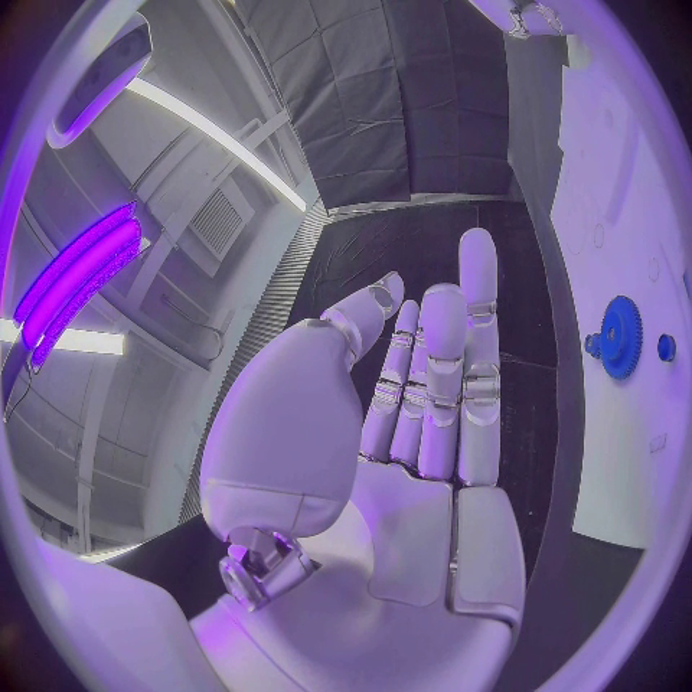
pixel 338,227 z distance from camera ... 1.295 m
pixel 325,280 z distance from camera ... 1.119 m
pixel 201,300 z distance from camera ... 1.515 m
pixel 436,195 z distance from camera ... 1.072 m
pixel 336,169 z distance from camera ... 1.106 m
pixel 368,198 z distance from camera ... 1.219 m
